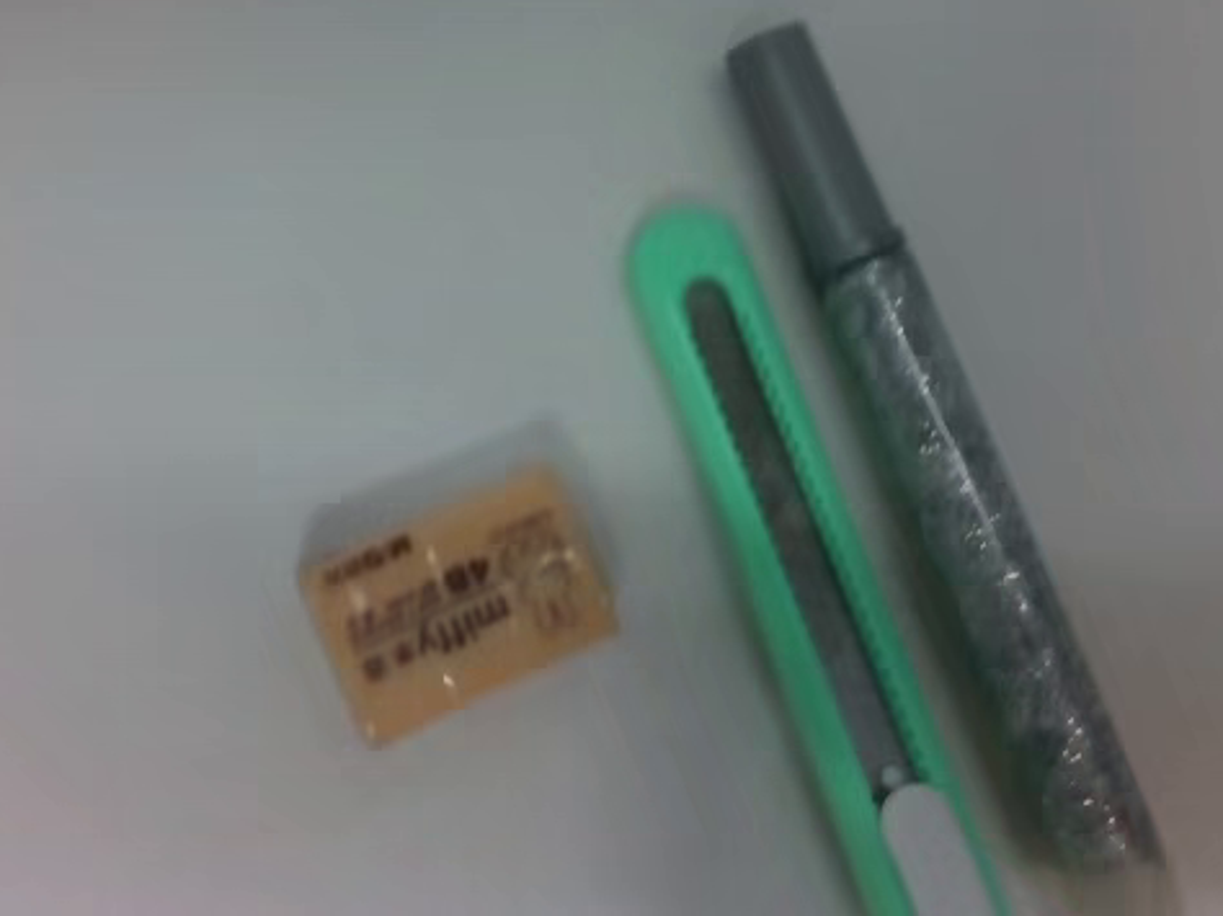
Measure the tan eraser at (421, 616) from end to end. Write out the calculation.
True size ≈ 3.2 cm
Opposite edges: (328, 657), (591, 543)
Apparent size = √((591 − 328)² + (657 − 543)²) = 287 px
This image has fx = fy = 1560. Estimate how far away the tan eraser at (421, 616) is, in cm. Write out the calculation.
Distance from the camera = focal length × true size / apparent size = 1560 × 3.2 / 287 = 17.4 cm
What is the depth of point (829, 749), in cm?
18.8
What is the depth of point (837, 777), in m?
0.19
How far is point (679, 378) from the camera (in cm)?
19.6
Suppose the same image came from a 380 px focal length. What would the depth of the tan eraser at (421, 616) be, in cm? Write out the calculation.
Distance from the camera = focal length × true size / apparent size = 380 × 3.2 / 287 = 4.2 cm
